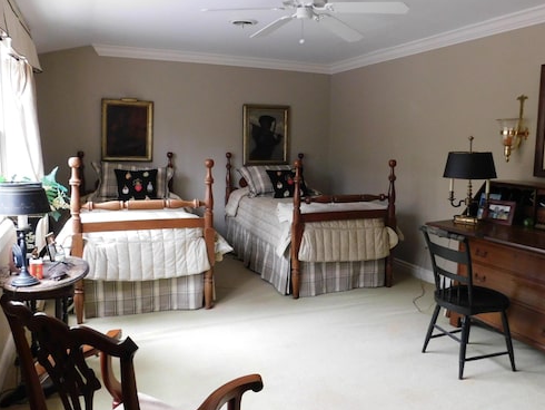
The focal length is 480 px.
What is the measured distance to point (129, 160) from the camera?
561 cm

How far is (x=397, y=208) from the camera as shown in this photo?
5305mm

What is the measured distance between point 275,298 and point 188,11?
8.30 feet

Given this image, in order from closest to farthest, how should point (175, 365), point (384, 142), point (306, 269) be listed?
point (175, 365) < point (306, 269) < point (384, 142)

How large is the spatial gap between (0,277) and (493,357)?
300cm

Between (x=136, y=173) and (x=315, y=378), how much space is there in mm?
3332

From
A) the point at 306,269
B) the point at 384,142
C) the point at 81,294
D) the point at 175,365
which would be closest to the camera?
the point at 175,365

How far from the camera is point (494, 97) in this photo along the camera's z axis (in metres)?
4.09

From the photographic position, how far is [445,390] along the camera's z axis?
2.76m

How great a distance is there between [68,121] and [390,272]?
150 inches

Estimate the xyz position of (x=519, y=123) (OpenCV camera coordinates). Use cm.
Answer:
(199, -66, 383)

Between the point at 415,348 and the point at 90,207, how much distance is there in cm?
264

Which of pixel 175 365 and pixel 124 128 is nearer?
pixel 175 365

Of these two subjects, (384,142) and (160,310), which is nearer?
(160,310)

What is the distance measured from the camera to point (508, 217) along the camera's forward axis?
3.39 metres

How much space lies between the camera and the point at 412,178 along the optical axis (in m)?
5.05

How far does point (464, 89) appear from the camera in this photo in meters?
4.38

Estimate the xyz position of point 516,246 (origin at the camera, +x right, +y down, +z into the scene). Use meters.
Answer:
(1.44, 0.25, 2.81)

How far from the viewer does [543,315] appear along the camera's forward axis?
9.80ft

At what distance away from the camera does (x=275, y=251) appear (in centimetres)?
459

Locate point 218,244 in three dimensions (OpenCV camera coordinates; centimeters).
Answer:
(-46, 34, 410)

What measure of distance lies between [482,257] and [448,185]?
1.29 m
